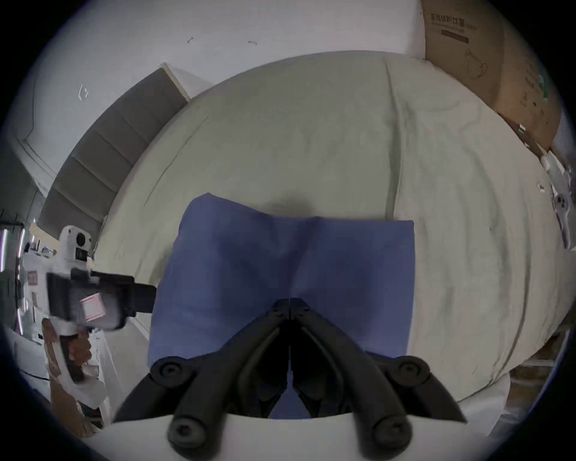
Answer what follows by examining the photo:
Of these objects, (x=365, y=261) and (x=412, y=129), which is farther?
(x=412, y=129)

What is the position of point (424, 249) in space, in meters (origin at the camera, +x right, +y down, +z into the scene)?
(0.120, 0.017, 0.118)

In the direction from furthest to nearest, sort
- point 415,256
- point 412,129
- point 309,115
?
point 309,115 > point 412,129 > point 415,256

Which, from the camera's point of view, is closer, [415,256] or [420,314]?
[420,314]

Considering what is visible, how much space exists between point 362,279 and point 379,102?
302 mm

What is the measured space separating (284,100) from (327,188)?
275mm

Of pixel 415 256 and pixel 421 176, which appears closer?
pixel 415 256

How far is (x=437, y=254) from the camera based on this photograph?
4.41 inches

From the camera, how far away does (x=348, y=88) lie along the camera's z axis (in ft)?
0.865

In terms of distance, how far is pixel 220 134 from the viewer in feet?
1.014

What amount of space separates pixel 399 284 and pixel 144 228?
41.1cm

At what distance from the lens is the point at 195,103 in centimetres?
62.7

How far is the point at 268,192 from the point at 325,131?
12.7 cm

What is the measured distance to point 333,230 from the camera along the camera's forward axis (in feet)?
0.496

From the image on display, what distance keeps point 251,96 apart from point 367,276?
0.507 metres

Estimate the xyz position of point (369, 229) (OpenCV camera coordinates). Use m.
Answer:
(0.071, -0.001, 0.139)

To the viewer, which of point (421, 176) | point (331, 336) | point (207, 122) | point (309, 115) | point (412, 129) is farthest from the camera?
point (207, 122)

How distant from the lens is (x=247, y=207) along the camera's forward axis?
0.609 ft

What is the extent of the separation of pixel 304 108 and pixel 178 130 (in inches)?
19.58

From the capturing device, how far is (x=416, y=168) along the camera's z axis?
15.1 centimetres

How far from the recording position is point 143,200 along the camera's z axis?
1.050 ft

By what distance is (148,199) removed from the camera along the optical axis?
0.311 metres

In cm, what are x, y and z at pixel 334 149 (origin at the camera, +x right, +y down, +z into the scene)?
(5.8, -10.3, 19.4)
